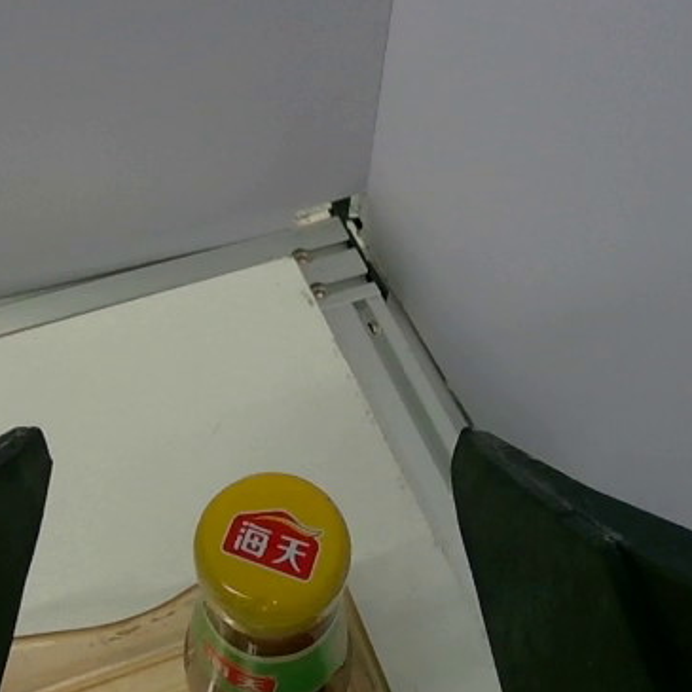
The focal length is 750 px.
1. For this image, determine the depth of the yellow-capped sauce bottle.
6.5in.
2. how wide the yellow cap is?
1.3in.
